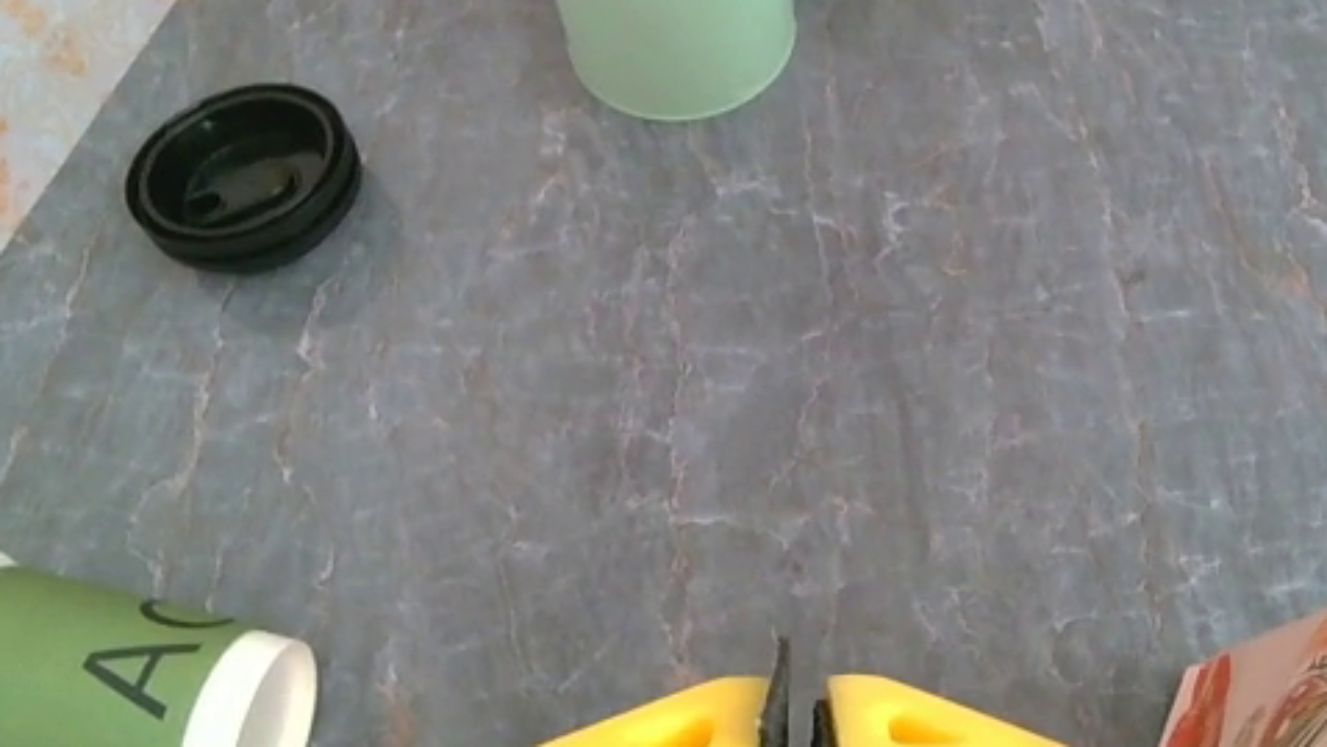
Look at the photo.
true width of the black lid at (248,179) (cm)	8.7
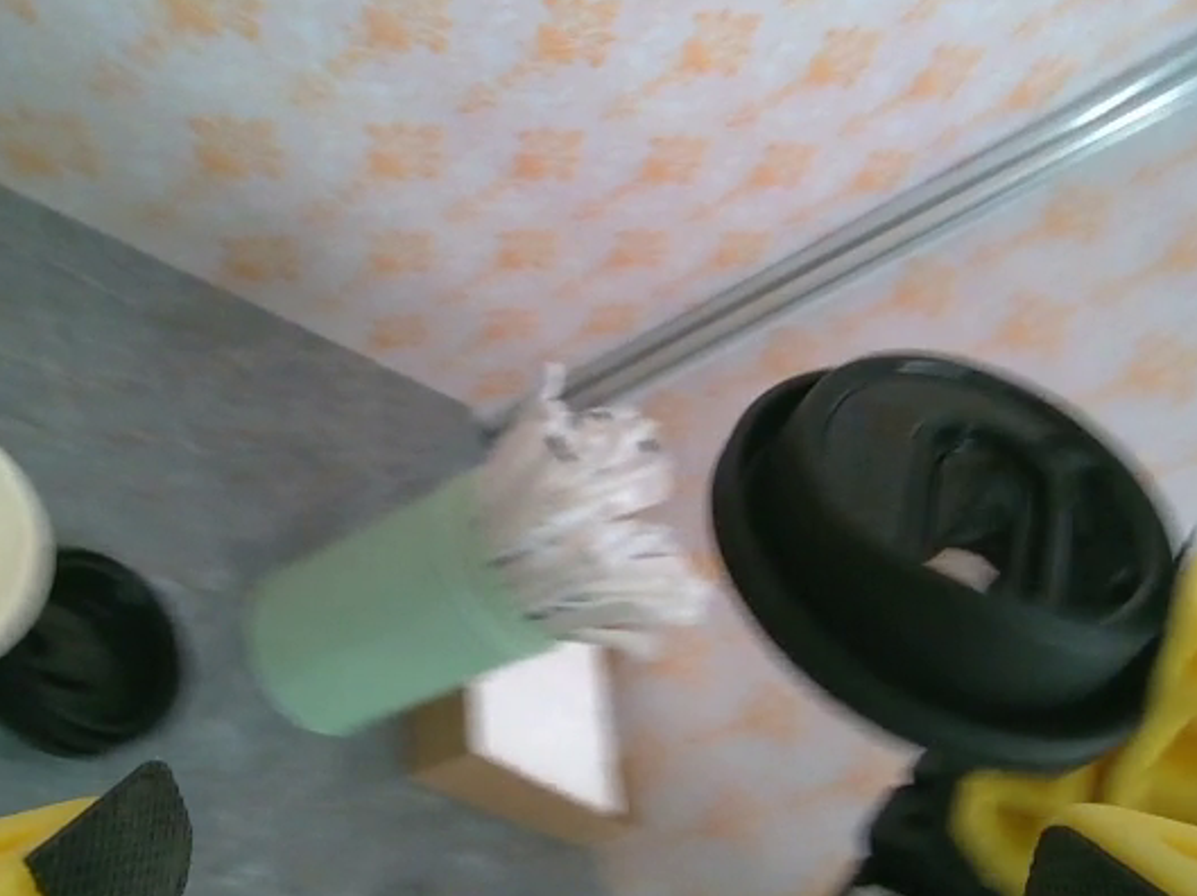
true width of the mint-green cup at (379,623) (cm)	9.9
